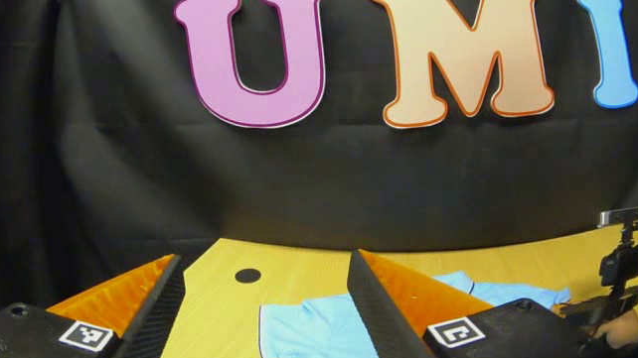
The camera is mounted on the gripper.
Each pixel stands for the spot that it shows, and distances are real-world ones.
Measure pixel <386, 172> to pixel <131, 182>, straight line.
roughly 55.6 cm

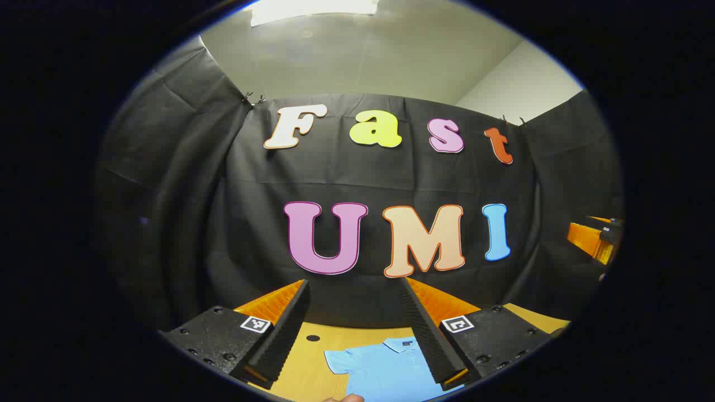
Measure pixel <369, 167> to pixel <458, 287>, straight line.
roughly 66.0 cm

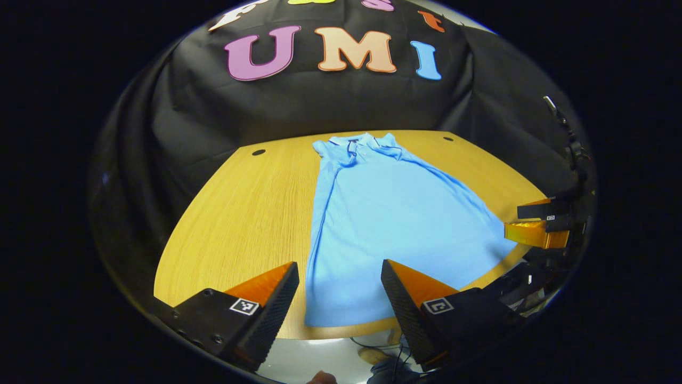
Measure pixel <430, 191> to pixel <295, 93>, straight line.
roughly 59.9 cm

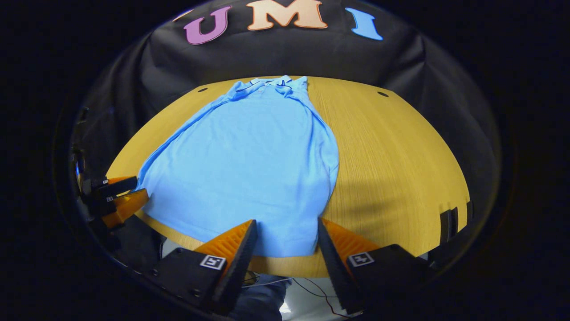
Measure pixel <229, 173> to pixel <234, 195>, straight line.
roughly 4.1 cm

